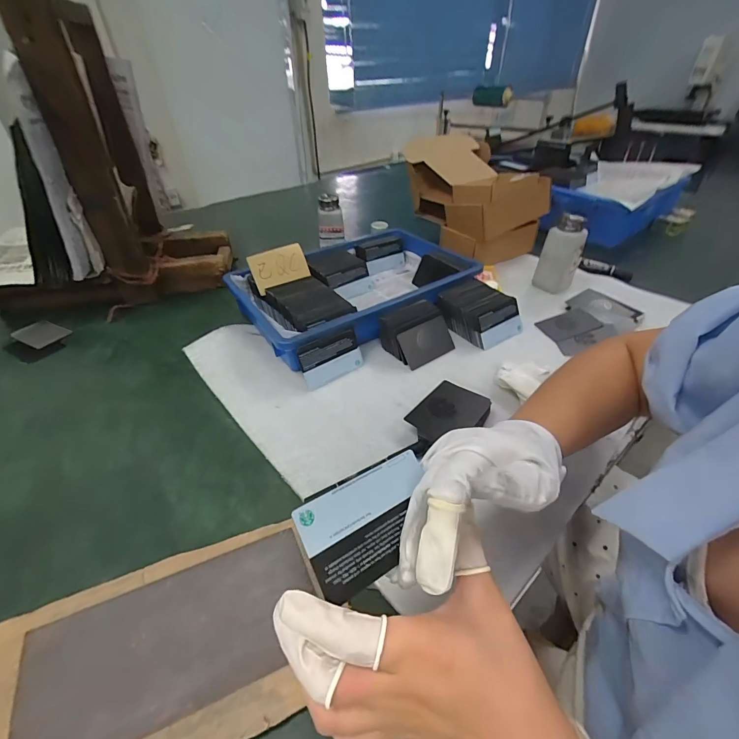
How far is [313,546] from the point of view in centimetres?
19.2

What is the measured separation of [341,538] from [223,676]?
0.148 meters

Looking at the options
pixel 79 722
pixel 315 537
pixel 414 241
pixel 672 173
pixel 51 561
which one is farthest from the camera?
pixel 672 173

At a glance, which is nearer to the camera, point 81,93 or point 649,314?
point 81,93

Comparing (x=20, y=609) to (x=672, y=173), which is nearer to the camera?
(x=20, y=609)

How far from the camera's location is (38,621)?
27.4 cm

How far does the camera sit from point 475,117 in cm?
223.3

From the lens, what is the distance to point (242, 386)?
47.5 cm

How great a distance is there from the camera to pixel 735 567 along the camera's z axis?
196 millimetres

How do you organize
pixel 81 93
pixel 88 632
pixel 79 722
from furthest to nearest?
pixel 81 93, pixel 88 632, pixel 79 722

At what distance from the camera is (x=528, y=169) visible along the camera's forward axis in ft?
3.051

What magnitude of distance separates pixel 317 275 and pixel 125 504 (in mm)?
418

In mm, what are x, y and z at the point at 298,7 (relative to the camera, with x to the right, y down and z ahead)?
(-296, -1507, 1503)

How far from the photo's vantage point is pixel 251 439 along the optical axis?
1.361 feet

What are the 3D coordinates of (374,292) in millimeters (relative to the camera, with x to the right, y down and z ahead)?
(9, -137, 649)

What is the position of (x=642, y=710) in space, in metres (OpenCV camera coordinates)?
(0.143, 0.179, 0.190)

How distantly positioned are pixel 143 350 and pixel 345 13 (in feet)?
6.068

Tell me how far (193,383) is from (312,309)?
19.1 centimetres

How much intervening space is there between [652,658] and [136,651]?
33.2 cm

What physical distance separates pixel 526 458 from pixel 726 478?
0.104 meters

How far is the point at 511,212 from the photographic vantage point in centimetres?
66.4

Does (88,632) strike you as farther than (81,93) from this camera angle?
No

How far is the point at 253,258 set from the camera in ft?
1.828
